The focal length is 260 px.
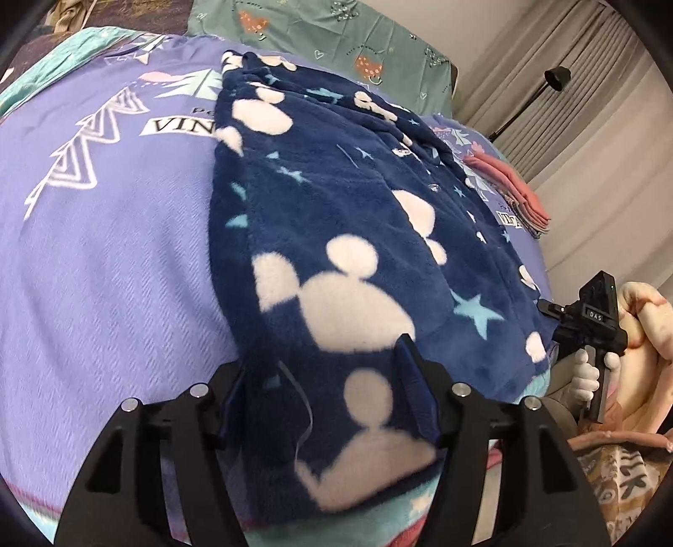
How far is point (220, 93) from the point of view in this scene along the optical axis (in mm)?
209

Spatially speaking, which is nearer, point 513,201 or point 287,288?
point 287,288

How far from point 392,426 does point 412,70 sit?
4.921ft

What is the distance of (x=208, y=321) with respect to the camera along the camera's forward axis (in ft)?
0.348

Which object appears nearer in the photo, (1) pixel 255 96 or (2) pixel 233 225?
(2) pixel 233 225

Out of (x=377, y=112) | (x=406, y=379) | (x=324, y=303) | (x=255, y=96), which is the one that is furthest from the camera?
(x=377, y=112)

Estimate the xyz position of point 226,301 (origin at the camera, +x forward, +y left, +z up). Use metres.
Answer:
(0.110, 0.048, -0.012)

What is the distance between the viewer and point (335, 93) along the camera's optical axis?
11.74 inches

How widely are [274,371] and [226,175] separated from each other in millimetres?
119

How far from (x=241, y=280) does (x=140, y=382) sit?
66 mm

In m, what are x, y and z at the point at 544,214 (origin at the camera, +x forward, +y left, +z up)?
(0.555, -0.613, 0.174)

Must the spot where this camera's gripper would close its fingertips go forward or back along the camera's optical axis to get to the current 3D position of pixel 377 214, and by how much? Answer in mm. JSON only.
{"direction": "forward", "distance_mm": 52}

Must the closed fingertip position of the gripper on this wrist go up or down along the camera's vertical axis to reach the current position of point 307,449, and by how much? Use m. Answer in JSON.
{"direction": "down", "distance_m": 0.024}

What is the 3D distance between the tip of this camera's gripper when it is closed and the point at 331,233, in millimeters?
61

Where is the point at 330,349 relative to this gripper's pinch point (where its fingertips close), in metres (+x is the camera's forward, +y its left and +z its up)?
(-0.025, 0.001, 0.003)

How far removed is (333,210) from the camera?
0.162 metres

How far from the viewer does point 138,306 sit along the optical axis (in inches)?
3.65

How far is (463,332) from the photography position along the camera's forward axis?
143 millimetres

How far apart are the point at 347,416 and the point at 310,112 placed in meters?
0.281

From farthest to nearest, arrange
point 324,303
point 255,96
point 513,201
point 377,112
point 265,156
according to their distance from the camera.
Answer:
point 513,201, point 377,112, point 255,96, point 265,156, point 324,303

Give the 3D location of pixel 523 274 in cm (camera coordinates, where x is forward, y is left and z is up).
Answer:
(31.2, -28.1, 0.0)

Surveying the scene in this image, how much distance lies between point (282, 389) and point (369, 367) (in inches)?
1.55

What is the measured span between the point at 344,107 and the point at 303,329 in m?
0.318

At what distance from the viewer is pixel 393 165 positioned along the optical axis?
269 mm

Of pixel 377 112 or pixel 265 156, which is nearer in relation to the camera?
pixel 265 156

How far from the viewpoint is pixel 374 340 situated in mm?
116

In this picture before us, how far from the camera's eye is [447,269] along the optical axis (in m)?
0.184
